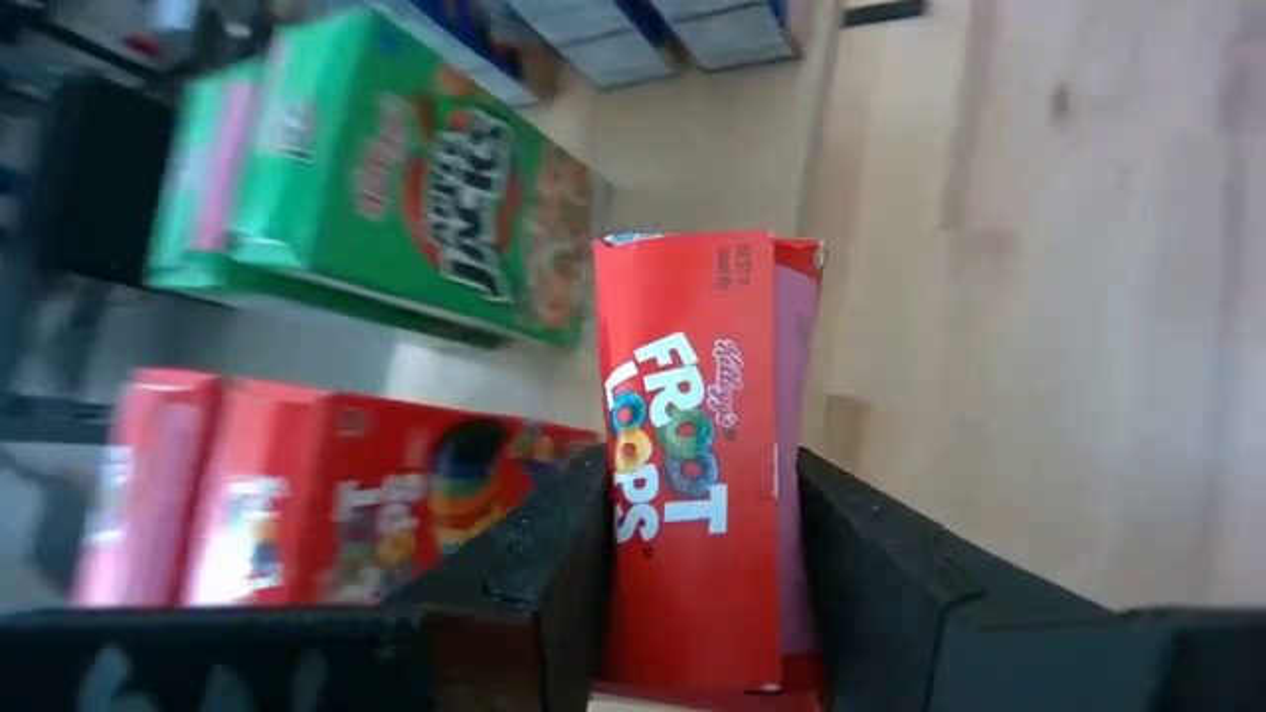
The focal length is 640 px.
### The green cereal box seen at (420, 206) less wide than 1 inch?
no

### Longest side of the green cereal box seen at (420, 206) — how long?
4.7 inches

